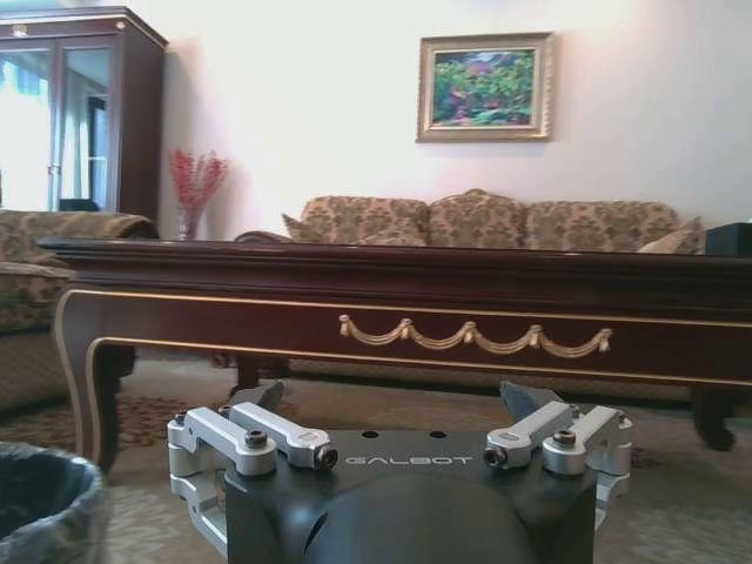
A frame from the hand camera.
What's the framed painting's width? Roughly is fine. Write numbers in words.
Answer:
Eighty centimetres
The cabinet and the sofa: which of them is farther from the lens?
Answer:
The cabinet
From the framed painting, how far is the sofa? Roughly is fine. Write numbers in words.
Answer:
Ninety-two centimetres
